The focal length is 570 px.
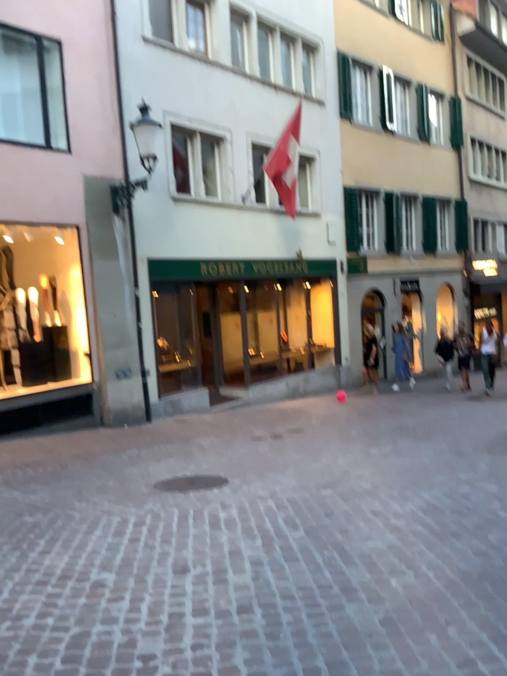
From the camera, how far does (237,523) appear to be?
392cm

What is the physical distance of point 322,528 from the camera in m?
3.75

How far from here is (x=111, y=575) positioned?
3096 mm

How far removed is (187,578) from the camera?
119 inches

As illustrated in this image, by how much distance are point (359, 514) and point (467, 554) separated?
3.00ft

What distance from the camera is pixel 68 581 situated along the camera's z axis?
3053mm

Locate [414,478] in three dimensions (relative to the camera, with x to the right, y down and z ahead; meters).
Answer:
(1.38, 1.25, 4.81)

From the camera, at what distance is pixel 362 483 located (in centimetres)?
476

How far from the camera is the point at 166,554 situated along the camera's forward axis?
11.1ft

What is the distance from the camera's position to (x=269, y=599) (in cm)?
275

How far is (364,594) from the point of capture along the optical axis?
2.79 metres

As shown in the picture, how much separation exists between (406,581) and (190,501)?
2.00 meters

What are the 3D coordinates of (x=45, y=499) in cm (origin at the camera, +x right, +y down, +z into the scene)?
(-169, 138, 461)

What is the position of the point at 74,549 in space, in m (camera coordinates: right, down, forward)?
(-1.11, 1.36, 3.51)
